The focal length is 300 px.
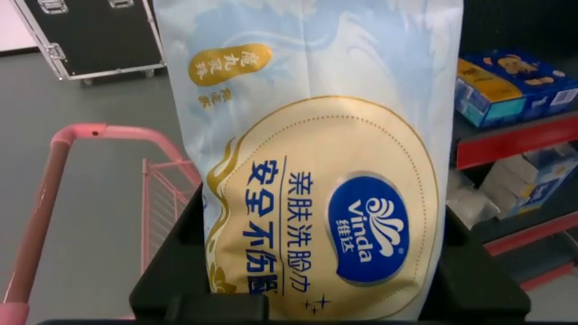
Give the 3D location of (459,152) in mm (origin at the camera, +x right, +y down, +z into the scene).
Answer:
(241, -22, 411)

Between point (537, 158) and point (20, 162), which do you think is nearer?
point (537, 158)

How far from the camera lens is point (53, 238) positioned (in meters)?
1.39

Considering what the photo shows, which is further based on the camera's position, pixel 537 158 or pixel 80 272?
pixel 80 272

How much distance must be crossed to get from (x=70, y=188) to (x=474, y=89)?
1847mm

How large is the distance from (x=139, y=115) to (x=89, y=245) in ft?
3.21

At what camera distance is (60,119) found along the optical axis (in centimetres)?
200.9

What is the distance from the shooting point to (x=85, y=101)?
7.022ft

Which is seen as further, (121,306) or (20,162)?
(20,162)

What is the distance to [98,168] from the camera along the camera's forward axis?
167.3cm

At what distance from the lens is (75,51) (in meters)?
2.03

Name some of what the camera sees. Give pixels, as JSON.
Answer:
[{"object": "gold disc", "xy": [316, 108]}]

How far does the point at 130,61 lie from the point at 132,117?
485mm

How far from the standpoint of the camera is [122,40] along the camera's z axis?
206.3 cm

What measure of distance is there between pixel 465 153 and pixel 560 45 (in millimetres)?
457

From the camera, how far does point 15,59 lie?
251.6 cm

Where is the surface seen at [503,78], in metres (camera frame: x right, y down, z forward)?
(0.318, -0.131, 0.429)

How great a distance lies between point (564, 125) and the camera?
1.421 ft
